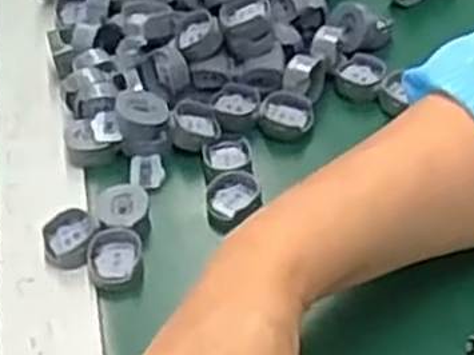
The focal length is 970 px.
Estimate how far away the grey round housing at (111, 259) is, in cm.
46.7
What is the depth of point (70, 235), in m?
0.469
